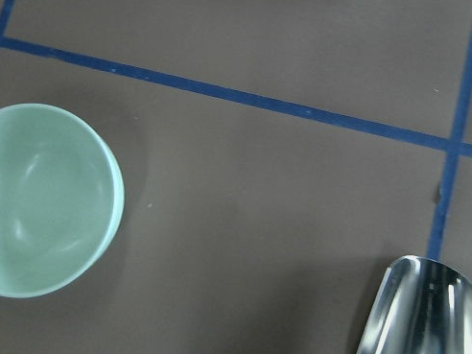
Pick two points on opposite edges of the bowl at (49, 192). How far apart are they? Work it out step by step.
Real size ≈ 13.5 cm
Edges: (47, 105), (47, 293)
Size in the image = 293 − 105 = 188 px
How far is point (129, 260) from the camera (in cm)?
35.7
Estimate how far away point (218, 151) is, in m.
0.364
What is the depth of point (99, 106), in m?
0.378
